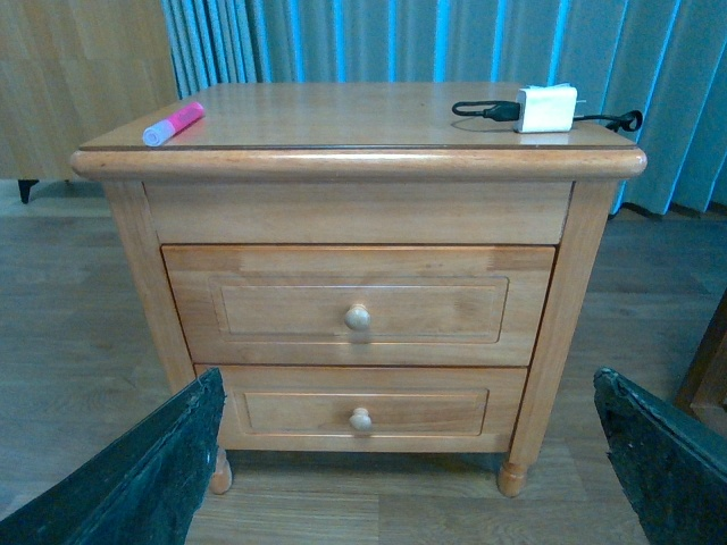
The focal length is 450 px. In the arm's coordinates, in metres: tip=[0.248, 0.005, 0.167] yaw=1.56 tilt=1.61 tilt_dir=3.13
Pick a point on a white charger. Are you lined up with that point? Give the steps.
White charger: at (546, 109)
Where the gripper would land, going straight down: below the image
Error right in the image ≈ 0.156 m
Error up in the image ≈ 0.349 m
Image right, in the arm's axes = (cos(yaw), sin(yaw)) = (cos(1.56), sin(1.56)) = (0.011, 1.000)
Image up, in the arm's axes = (-sin(yaw), cos(yaw)) = (-1.000, 0.011)
Move = error right × image right + error up × image up = 0.156 × (0.011, 1.000) + 0.349 × (-1.000, 0.011) = (-0.347, 0.160) m
New position = tip + move = (0.248, 0.005) + (-0.347, 0.160) = (-0.099, 0.165) m
Distance to move = √((-0.347)² + 0.160²) = 0.382 m
Lined up (within 0.02 m)? 0.382 ≥ 0.02, so no
